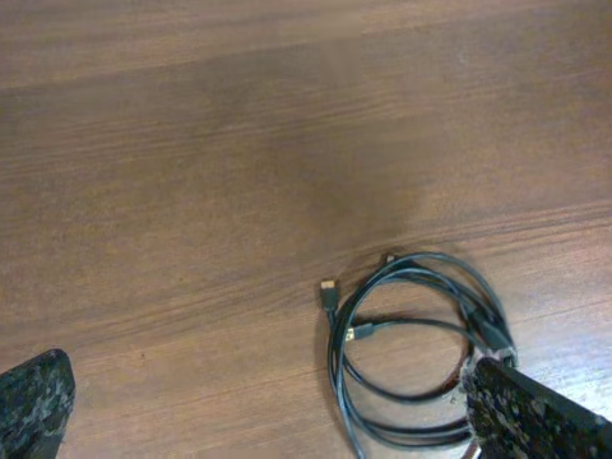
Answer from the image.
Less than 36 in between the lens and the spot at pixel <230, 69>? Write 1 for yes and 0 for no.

1

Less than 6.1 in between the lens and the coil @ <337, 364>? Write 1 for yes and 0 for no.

0

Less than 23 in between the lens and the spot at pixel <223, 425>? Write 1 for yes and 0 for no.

1

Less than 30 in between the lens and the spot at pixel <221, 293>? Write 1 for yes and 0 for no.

1

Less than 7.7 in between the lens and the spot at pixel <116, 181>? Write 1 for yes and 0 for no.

0

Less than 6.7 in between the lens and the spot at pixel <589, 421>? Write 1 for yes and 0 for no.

1

